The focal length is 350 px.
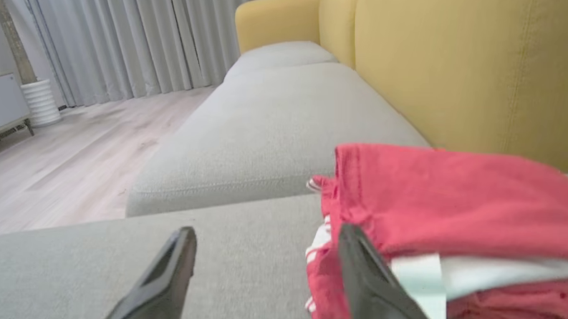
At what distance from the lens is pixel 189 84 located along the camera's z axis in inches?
143.46

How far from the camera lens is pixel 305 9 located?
2.610m

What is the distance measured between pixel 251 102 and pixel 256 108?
0.200 feet

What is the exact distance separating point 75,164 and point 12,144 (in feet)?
3.669

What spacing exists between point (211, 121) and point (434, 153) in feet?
2.058

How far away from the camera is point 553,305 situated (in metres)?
0.179

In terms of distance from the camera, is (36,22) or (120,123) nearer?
(120,123)

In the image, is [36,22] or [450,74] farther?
[36,22]

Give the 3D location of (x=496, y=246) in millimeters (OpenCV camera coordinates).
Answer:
(117, 48, 194)

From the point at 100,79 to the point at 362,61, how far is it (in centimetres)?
311.8

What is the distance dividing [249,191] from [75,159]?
1.771 m

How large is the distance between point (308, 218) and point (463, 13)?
0.454 meters

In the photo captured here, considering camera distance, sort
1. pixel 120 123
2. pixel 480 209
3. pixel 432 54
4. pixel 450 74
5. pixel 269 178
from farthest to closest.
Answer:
pixel 120 123
pixel 432 54
pixel 450 74
pixel 269 178
pixel 480 209

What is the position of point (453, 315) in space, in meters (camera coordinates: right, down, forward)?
(0.098, 0.090, 0.198)

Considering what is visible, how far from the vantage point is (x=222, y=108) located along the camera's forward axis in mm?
937

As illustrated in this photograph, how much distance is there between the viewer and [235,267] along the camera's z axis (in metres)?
0.281

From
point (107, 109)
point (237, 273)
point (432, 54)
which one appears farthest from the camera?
point (107, 109)

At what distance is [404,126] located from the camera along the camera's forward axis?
2.253 feet

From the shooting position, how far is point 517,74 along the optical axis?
50.0cm

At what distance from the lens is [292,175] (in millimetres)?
568

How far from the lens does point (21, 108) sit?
2.581 m

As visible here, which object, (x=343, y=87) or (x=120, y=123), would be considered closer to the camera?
(x=343, y=87)

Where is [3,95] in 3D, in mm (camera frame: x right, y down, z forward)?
(-1990, -462, 2426)
